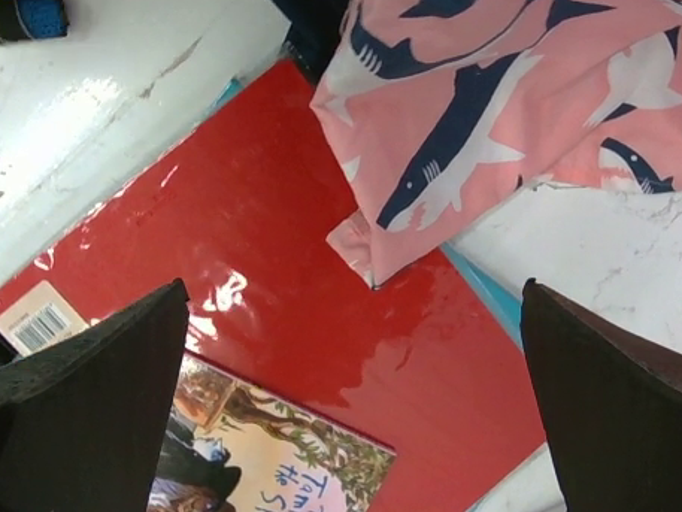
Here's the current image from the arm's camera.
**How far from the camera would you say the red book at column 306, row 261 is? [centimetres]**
Looks like 36.3 cm.

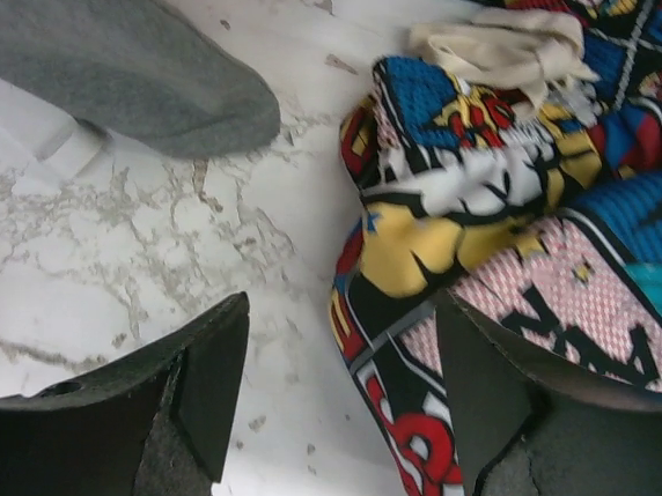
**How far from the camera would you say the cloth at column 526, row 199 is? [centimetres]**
Looks like 20.2 cm.

